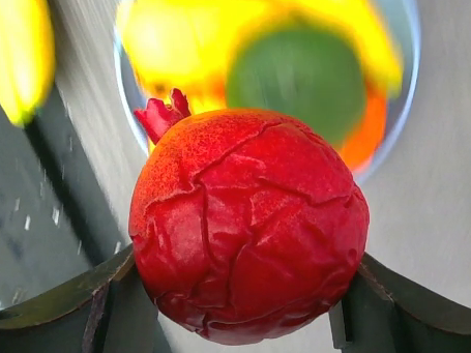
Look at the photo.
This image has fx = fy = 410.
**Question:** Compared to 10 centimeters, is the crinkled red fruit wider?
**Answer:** no

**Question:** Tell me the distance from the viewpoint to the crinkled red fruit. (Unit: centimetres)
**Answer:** around 9.1 centimeters

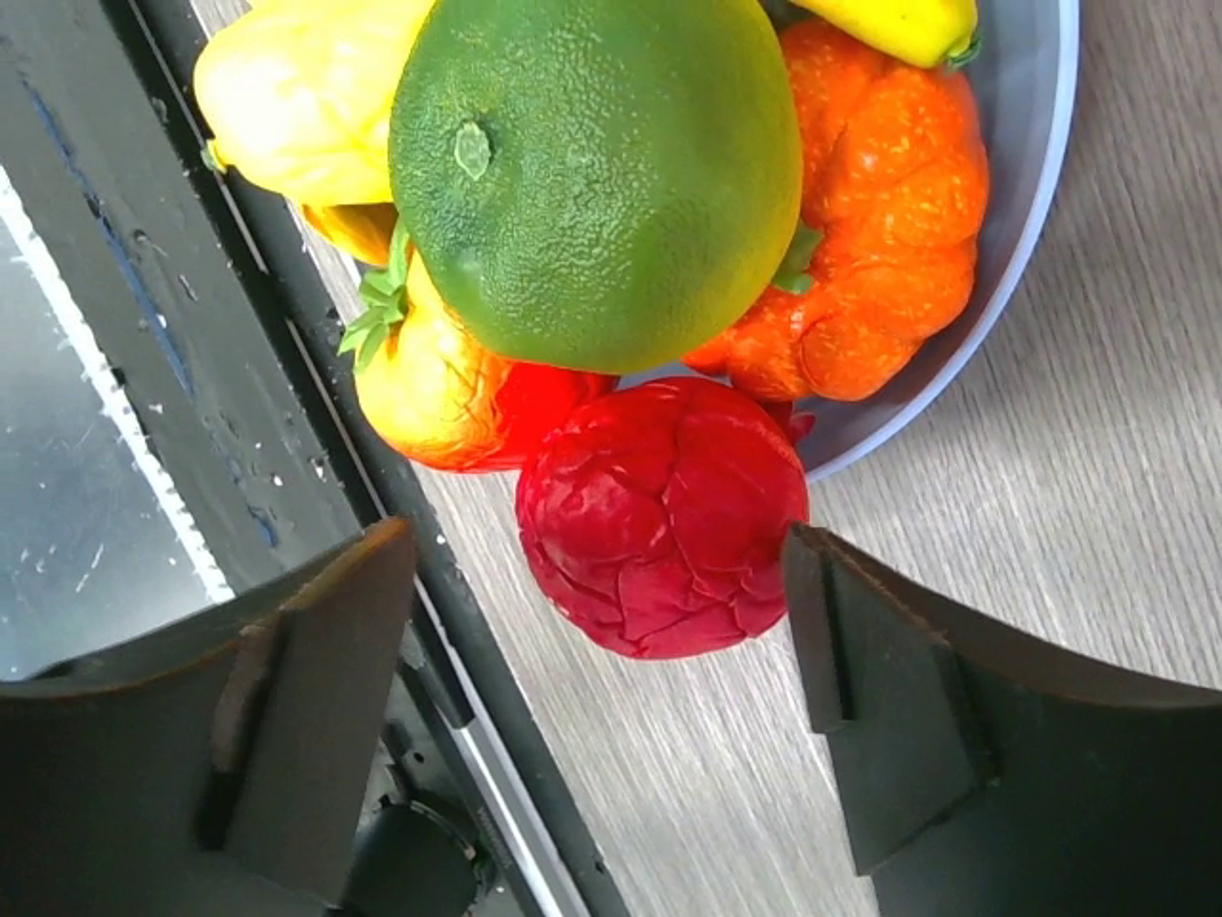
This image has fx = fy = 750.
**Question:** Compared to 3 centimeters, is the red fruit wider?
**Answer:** yes

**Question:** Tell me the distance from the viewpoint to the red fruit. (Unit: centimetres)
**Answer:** around 14.5 centimeters

